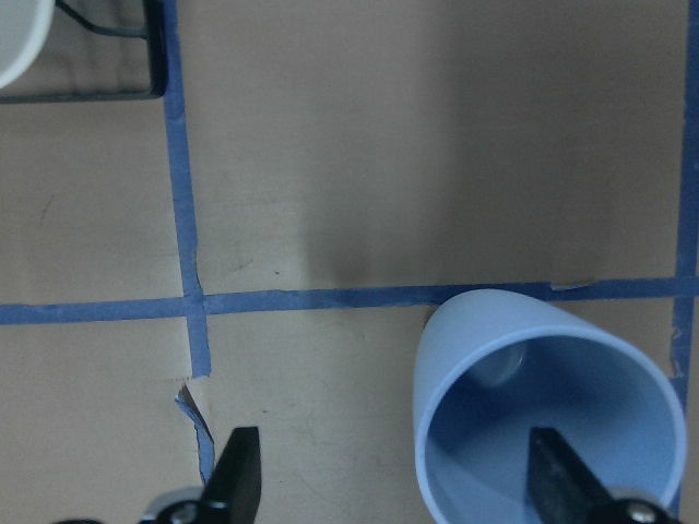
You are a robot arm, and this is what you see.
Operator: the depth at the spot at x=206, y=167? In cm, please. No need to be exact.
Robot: about 24 centimeters
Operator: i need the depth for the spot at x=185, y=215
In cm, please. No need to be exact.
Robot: about 25 centimeters
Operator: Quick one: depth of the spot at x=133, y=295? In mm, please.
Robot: about 253 millimeters
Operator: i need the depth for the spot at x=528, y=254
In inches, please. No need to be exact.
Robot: about 10 inches
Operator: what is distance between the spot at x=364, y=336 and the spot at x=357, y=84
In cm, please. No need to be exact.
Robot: about 12 centimeters
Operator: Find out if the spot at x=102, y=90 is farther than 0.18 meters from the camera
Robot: yes
